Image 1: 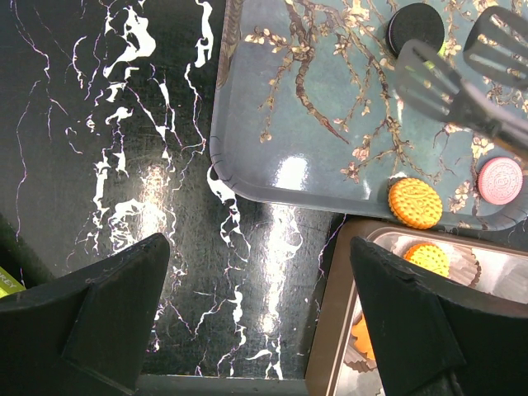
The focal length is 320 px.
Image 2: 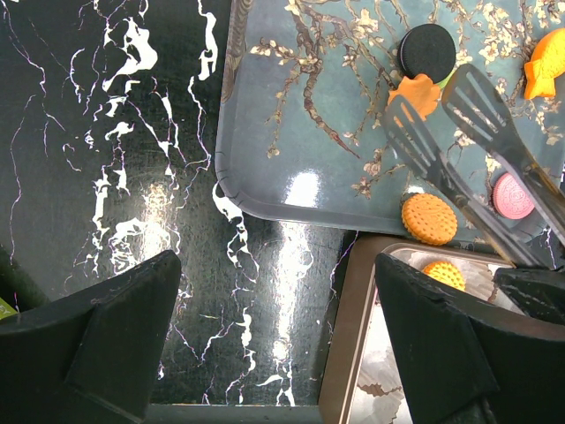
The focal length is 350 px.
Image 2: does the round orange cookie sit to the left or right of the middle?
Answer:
Right.
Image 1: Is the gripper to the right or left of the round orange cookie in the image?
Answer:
Left.
